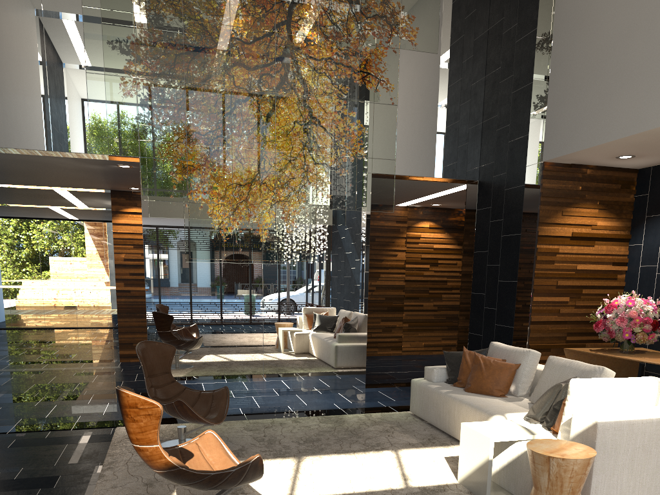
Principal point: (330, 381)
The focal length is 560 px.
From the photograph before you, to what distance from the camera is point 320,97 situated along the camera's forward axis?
5.86 meters

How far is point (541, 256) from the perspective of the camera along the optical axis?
251 inches

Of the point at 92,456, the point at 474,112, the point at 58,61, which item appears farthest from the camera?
the point at 474,112

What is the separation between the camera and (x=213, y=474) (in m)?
2.97

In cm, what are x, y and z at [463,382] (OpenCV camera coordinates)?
(133, 2, 553)

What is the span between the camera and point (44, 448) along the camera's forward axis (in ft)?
15.8

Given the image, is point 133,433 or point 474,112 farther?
point 474,112

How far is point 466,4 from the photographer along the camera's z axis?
7.01 meters

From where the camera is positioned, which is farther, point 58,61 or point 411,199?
point 411,199

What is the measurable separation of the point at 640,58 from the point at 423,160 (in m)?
2.80

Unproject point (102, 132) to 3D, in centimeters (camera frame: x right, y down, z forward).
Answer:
(-220, -240, 537)

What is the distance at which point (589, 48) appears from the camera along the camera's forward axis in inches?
215

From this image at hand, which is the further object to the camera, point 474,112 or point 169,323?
point 474,112

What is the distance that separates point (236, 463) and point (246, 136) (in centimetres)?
377

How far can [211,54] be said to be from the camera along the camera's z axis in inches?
217

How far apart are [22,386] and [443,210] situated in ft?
25.3

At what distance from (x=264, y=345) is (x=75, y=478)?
11.1 feet

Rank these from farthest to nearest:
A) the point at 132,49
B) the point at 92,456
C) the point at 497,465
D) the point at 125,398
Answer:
1. the point at 132,49
2. the point at 92,456
3. the point at 497,465
4. the point at 125,398

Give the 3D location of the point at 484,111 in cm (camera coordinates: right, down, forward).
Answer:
(203, -354, 730)

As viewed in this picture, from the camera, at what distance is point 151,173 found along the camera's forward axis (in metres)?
5.55

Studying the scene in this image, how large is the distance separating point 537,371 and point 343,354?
9.33 feet

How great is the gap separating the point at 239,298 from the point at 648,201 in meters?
4.94

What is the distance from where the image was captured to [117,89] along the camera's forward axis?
17.5 feet
